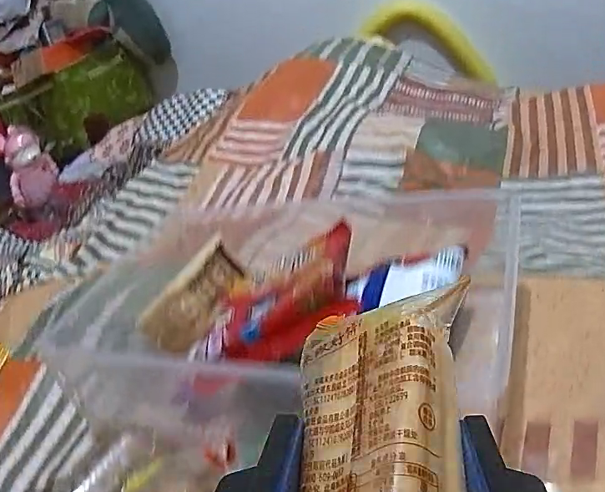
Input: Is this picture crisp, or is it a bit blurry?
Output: A bit blurry
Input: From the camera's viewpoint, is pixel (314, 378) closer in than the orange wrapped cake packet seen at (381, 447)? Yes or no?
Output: No.
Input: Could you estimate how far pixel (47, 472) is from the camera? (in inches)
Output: About 11.6 inches.
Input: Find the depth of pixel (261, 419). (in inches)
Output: About 8.9 inches.
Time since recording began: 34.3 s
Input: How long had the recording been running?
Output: 34.3 s
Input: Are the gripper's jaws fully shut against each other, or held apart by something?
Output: Held apart, around a packet
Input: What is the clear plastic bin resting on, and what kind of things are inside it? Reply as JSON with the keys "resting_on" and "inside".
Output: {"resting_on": "patchwork-patterned fabric", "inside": "wrapped packets"}
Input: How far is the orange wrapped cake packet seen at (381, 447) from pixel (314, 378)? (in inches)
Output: About 1.1 inches.
